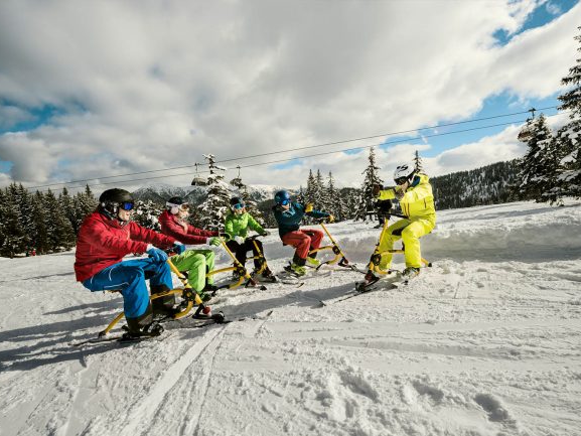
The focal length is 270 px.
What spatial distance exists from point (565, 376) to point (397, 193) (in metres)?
3.69

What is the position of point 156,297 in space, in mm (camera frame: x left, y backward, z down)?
(2252, -4651, 1352)

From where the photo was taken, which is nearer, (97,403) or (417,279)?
(97,403)

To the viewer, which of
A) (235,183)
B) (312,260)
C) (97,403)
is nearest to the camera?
(97,403)

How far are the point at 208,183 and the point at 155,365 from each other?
78.9ft

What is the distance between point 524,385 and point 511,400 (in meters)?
0.25

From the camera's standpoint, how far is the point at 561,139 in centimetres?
1331

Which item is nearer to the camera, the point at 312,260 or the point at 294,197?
the point at 312,260

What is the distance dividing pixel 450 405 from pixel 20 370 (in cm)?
538

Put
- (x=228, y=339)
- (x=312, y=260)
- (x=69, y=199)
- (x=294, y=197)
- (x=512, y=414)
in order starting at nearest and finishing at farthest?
(x=512, y=414) < (x=228, y=339) < (x=312, y=260) < (x=294, y=197) < (x=69, y=199)

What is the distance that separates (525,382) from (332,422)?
1.66 metres

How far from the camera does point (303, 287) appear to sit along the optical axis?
18.9 ft

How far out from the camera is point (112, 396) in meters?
2.92

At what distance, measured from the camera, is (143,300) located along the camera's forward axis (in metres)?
4.15

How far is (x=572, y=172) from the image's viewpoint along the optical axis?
12.6 m

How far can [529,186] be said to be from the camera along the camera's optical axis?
24.2 m

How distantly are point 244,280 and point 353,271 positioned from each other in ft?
8.65

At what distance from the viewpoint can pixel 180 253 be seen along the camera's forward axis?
5193 mm

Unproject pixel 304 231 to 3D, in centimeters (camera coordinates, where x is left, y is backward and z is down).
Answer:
(-41, -740, 37)

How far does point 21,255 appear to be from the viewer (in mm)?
43113

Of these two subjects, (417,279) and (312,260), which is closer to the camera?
(417,279)

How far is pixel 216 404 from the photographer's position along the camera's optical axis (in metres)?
2.53

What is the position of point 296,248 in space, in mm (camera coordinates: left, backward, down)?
(-179, -6972, 795)
